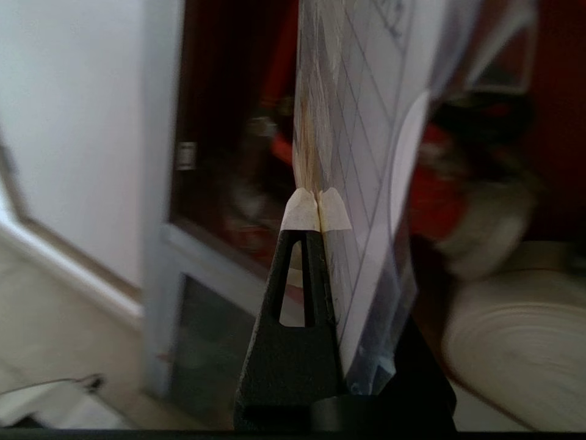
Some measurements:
> Measure how far the surface at (x=50, y=326) and the surface at (x=198, y=280) are from each other. Answer in a sentence.
The segment joining the surface at (x=50, y=326) and the surface at (x=198, y=280) has a length of 103.1 cm.
> How far does the camera sit from the surface at (x=489, y=411)? Answer in a sentence.
The camera sees the surface at (x=489, y=411) at a depth of 42.9 cm.
> Where along the depth axis is the surface at (x=50, y=326), counting from the camera? Answer in a sentence.
In camera coordinates, the surface at (x=50, y=326) has a depth of 125.4 cm.
> What is the depth value of the surface at (x=198, y=280)? Answer in a sentence.
The surface at (x=198, y=280) is at a depth of 50.0 cm.
> Guess how far the surface at (x=67, y=365) is from the lens. Answer in a sentence.
From the lens, the surface at (x=67, y=365) is about 120.1 cm away.
> Estimate how far from the lens the surface at (x=94, y=385) is. Answer in a sentence.
Seen from the camera, the surface at (x=94, y=385) lies at a depth of 119.8 cm.
> What distance is the surface at (x=560, y=82) from the camera at? Answer in a sentence.
The surface at (x=560, y=82) sits 33.6 cm from the camera.
> I'd like the distance from the camera to the surface at (x=141, y=401). Answer in a sentence.
The estimated depth of the surface at (x=141, y=401) from the camera is 119.3 cm.
